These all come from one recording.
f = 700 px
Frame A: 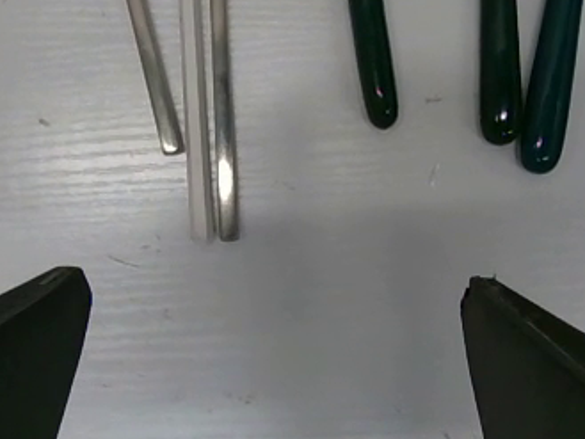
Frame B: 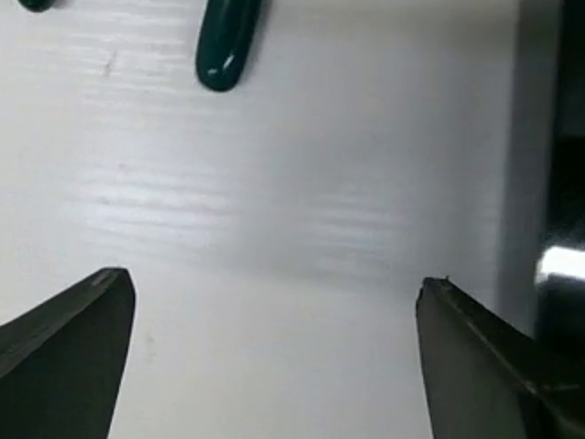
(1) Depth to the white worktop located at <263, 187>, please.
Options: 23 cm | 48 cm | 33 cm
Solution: 23 cm
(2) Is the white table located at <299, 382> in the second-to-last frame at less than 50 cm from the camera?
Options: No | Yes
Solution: Yes
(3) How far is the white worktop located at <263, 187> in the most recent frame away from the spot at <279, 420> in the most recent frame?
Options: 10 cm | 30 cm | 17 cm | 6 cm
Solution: 10 cm
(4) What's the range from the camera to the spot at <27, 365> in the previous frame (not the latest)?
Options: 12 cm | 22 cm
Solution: 12 cm
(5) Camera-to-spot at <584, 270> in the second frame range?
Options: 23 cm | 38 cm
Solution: 23 cm
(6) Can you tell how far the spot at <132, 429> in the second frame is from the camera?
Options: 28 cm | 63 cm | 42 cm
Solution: 28 cm
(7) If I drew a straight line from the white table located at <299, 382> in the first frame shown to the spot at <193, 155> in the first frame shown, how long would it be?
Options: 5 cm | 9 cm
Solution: 9 cm
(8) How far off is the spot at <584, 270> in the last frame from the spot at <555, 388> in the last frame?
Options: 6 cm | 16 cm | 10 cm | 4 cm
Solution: 16 cm
